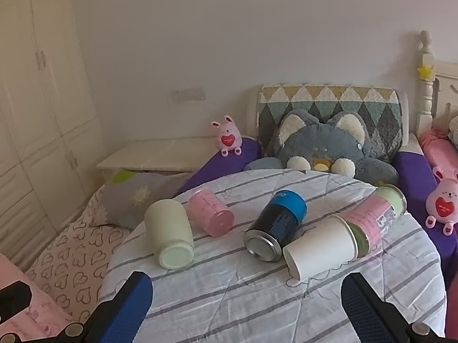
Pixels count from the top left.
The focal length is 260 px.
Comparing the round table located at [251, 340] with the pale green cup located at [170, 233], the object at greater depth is the pale green cup.
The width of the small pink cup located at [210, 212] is 6 centimeters.
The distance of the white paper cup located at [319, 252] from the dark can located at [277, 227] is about 8 centimeters.
